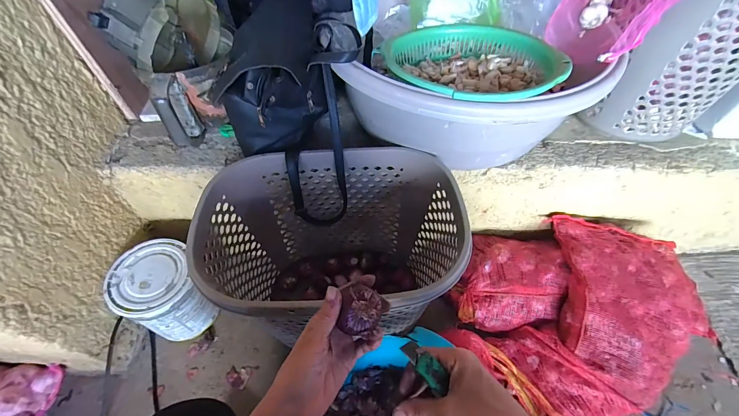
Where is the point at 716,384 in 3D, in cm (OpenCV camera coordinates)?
(81.6, 41.4, 77.1)

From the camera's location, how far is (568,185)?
74.0 centimetres

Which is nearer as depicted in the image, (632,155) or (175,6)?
(175,6)

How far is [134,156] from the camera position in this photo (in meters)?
0.70

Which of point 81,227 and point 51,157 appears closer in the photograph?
point 51,157

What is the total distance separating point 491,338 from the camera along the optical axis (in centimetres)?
80.2

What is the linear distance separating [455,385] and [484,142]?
1.343 feet

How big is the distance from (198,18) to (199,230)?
0.47m

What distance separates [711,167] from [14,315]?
135.9 cm

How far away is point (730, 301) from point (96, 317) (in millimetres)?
1549

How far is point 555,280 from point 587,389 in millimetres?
226

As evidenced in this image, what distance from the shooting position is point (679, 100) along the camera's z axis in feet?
2.11

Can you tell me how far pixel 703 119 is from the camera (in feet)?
2.46

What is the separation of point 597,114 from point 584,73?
0.22m

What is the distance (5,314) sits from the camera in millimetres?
512

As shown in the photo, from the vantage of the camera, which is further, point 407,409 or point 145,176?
point 145,176

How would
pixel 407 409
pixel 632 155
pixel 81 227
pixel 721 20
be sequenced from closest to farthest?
1. pixel 407 409
2. pixel 721 20
3. pixel 81 227
4. pixel 632 155

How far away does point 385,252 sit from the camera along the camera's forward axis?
0.90 meters

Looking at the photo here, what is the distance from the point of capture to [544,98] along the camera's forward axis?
50.7 cm

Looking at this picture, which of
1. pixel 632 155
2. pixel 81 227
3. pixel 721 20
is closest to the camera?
pixel 721 20

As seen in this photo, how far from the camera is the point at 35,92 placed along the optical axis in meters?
0.55

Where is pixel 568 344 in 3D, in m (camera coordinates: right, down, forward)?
(0.428, 0.293, 0.708)

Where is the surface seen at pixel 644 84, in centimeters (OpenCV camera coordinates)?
(53.1, -23.8, 63.5)
